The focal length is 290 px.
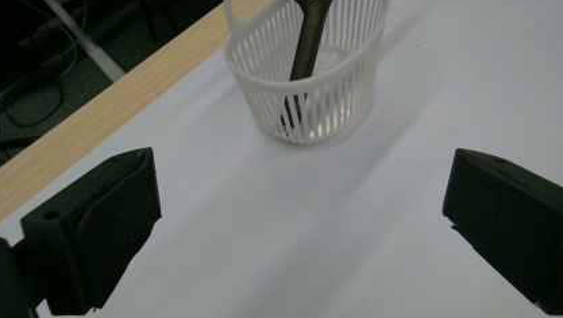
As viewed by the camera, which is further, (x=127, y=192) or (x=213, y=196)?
(x=213, y=196)

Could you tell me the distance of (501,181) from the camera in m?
0.072

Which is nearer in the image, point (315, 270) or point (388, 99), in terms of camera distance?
point (315, 270)

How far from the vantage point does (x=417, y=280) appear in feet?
0.661

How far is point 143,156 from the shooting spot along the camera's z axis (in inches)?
3.34

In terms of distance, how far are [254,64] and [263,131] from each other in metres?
0.064

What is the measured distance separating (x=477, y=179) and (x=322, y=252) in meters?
0.157

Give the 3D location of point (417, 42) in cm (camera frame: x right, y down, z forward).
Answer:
(14.7, -12.6, 31.2)

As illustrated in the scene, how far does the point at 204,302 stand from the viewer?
0.214 metres

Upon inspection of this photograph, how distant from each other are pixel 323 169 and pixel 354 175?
0.088 feet

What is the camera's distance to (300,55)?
0.234 m

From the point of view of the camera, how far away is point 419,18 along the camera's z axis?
32.9 centimetres

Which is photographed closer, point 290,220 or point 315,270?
point 315,270

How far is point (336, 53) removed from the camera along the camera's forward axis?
299 millimetres

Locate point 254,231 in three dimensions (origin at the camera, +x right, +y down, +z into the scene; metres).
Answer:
(-0.022, 0.058, 0.236)

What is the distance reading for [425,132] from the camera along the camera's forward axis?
25.7 centimetres

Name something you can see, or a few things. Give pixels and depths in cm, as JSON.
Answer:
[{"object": "brush handle", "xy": [307, 42], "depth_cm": 23.1}, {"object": "basket", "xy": [312, 82], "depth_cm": 19.2}]
